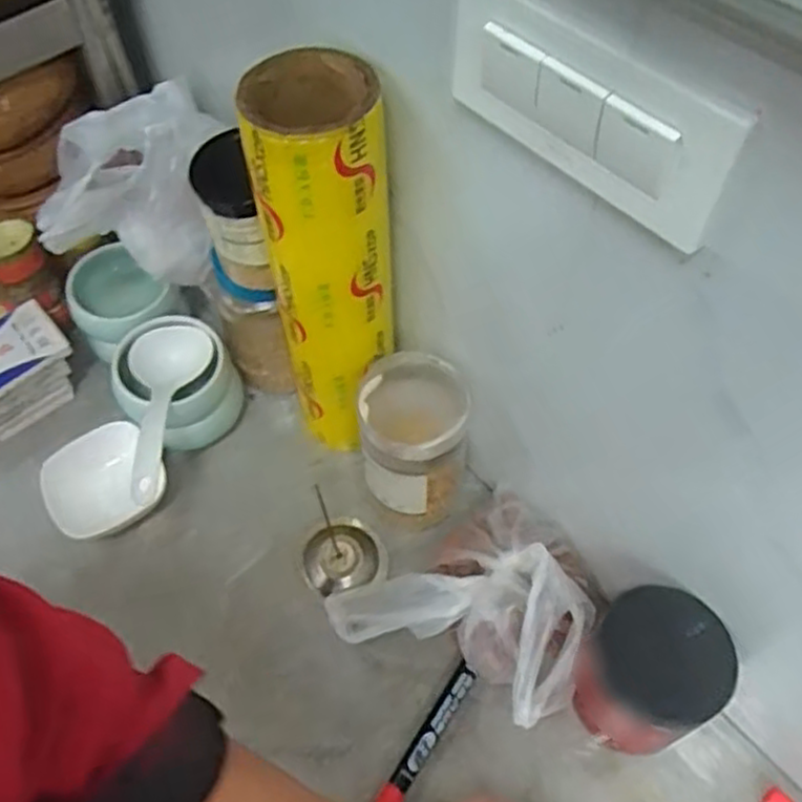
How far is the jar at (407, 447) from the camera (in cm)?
63.6
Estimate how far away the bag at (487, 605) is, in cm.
60.4
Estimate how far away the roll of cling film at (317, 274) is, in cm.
59.1
